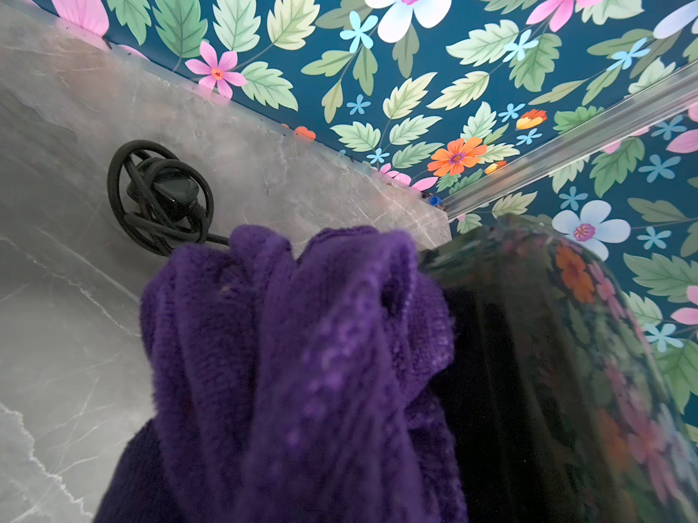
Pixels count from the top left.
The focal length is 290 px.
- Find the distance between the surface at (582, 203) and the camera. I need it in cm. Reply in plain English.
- Along the camera's viewing axis, the surface at (582, 203) is 48.3 cm out.
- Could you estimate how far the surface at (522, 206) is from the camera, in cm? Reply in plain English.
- From where the picture was taken, the surface at (522, 206) is about 54.8 cm away.
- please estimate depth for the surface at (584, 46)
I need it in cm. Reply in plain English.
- The distance between the camera and the surface at (584, 46) comes out to 35.6 cm.
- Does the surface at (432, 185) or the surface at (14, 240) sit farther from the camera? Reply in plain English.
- Of the surface at (432, 185) and the surface at (14, 240), the more distant from the viewpoint is the surface at (432, 185).
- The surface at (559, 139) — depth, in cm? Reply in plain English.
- The surface at (559, 139) sits 48.6 cm from the camera.
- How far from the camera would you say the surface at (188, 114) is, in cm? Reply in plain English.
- The z-distance from the camera to the surface at (188, 114) is 27.8 cm.
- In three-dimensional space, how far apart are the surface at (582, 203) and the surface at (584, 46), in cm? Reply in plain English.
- distance from the surface at (582, 203) to the surface at (584, 46) is roughly 20.9 cm
